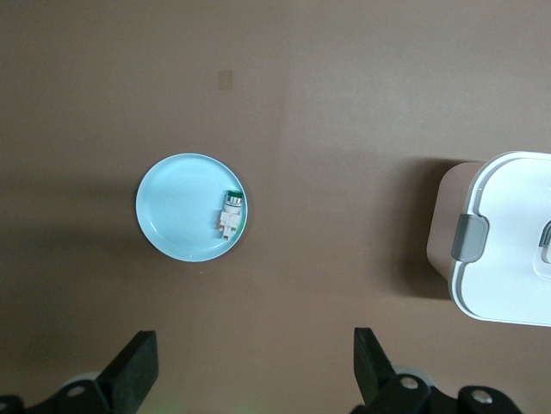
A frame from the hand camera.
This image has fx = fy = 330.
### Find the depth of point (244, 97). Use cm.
53.9cm.

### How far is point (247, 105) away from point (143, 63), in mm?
176mm.

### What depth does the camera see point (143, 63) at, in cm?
52.3cm.

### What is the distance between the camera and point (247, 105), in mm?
542mm.

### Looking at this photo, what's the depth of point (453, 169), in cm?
55.2cm.

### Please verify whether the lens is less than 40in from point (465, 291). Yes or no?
Yes.

